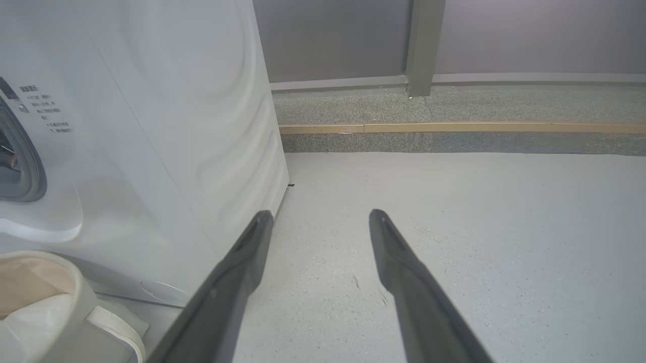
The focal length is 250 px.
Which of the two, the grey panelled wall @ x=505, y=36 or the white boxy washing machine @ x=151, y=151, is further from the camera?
Probably the grey panelled wall.
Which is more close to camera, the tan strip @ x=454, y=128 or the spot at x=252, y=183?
The nearer one is the spot at x=252, y=183.
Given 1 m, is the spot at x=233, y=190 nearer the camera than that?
yes
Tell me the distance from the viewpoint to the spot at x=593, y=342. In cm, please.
About 40.7 cm.
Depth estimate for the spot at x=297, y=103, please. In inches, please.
Roughly 40.9 in from the viewpoint.
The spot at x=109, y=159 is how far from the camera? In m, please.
I'd estimate 0.247 m.
